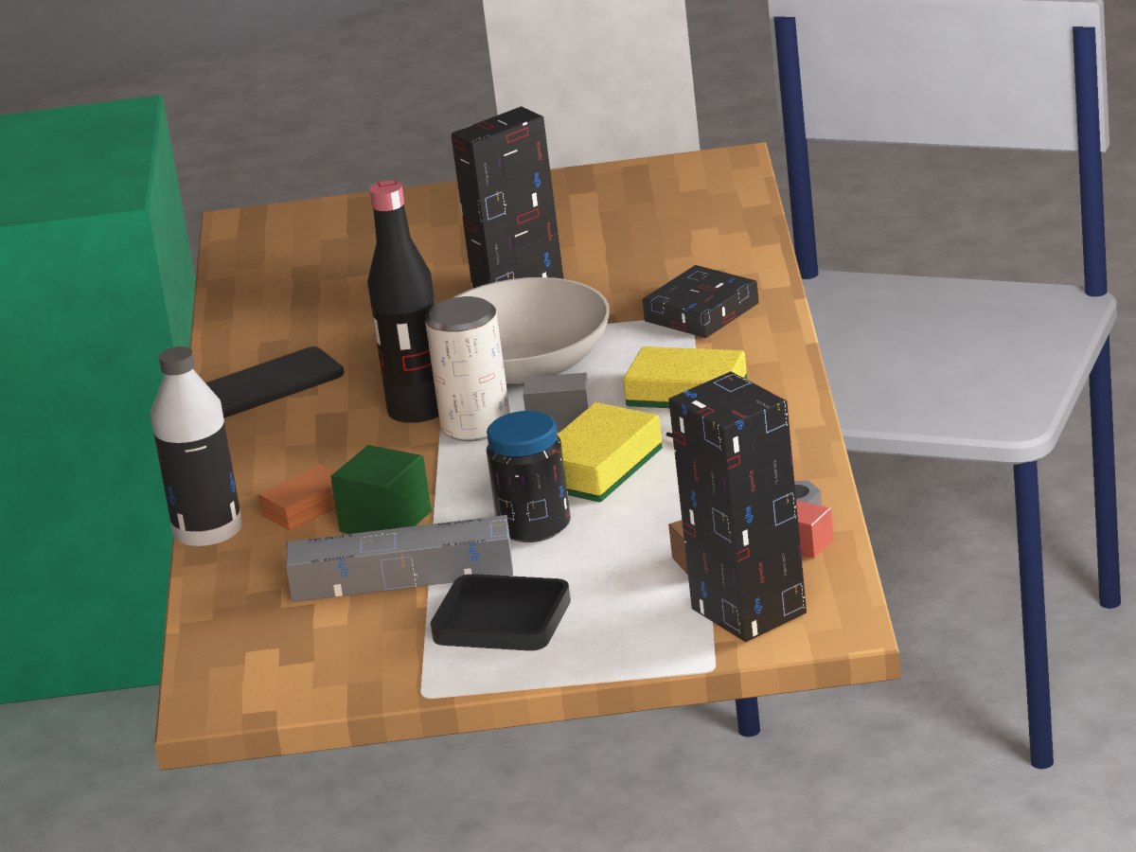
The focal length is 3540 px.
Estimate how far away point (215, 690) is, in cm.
296.2
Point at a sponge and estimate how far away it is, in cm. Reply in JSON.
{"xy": [676, 372], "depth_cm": 330.5}
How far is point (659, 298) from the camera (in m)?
3.46
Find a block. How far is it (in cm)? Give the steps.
Position in the image: (558, 397)
Endpoints: (524, 406), (590, 400)
Size in pixels = √((590 - 524)² + (406 - 400)²) = 66 px
Physical size ≈ 6.1 cm
Distance = focal length · physical size / size in pixels = 3540 · 6.1 / 66 = 327.2 cm
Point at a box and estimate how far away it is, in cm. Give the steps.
Position in the image: (701, 301)
Endpoints: (656, 289), (743, 312)
Size in pixels = √((743 - 656)² + (312 - 289)²) = 90 px
Physical size ≈ 8.9 cm
Distance = focal length · physical size / size in pixels = 3540 · 8.9 / 90 = 350.1 cm
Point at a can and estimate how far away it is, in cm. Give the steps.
Position in the image: (467, 366)
Endpoints: (458, 298), (478, 440)
Size in pixels = √((478 - 458)² + (440 - 298)²) = 143 px
Physical size ≈ 13.4 cm
Distance = focal length · physical size / size in pixels = 3540 · 13.4 / 143 = 331.7 cm
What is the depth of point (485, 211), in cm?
345.9
